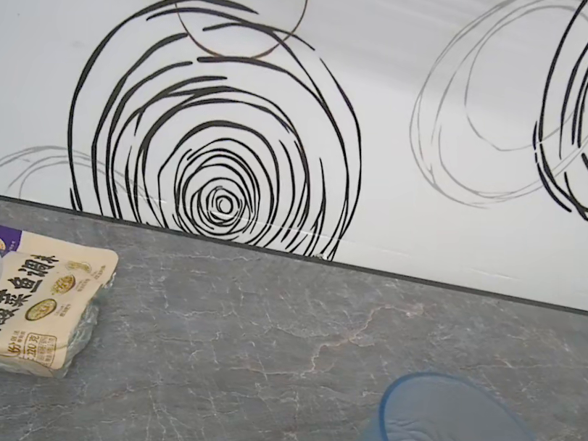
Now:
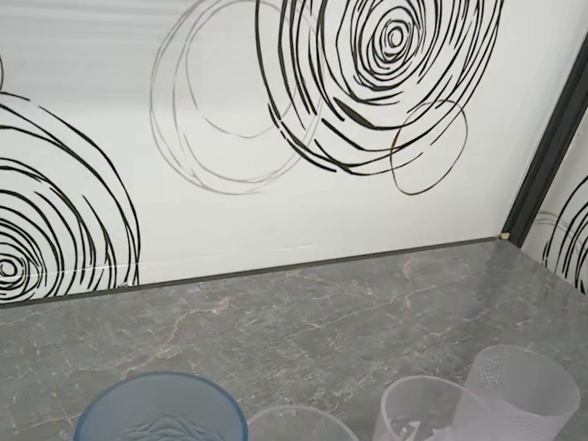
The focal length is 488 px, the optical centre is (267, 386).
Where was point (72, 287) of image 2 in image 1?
[273, 242]
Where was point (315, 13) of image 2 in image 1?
out of view
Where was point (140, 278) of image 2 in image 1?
[335, 255]
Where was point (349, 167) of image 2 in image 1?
[586, 212]
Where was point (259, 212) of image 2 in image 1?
[476, 228]
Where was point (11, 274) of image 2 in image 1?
[226, 212]
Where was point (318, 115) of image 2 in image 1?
[580, 149]
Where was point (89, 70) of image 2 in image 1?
[381, 37]
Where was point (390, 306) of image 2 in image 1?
[586, 371]
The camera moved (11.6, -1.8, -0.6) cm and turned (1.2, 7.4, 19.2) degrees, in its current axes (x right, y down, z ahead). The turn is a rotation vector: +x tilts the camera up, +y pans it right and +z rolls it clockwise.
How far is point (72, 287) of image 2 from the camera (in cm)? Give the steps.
Match in image 1: (273, 242)
Lens distortion: small, but non-square pixels can throw off triangulation
Estimated depth ≈ 59.1 cm
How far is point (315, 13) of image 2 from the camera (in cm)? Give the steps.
Match in image 1: out of view, so can't triangulate
Estimated depth ≈ 51.8 cm
